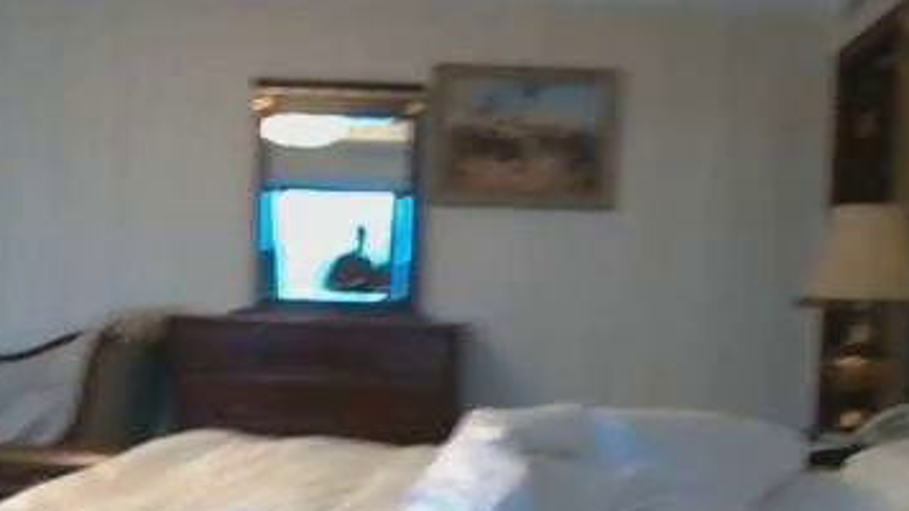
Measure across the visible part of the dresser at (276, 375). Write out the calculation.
True size: about 111.6 cm
Edges: (173, 371), (459, 383)
Size in pixels = sqrt((459 - 173)^2 + (383 - 371)^2) = 286 px
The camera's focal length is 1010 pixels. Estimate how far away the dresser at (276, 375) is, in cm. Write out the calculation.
Distance from the camera = focal length * true size / size in pixels = 1010 * 111.6 / 286 = 394.1 cm
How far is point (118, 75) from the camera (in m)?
4.294
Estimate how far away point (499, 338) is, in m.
4.426
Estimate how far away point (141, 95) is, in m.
4.303
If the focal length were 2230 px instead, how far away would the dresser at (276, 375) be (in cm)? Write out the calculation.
Distance from the camera = focal length * true size / size in pixels = 2230 * 111.6 / 286 = 870.2 cm
